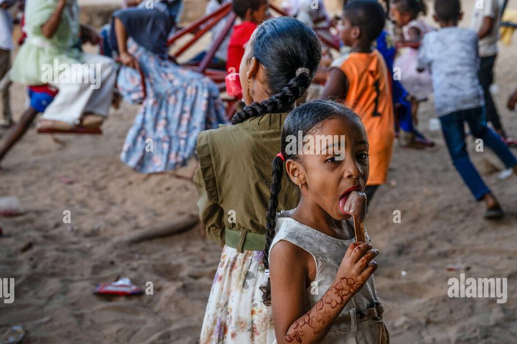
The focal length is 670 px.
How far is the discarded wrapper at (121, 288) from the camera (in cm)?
382.6
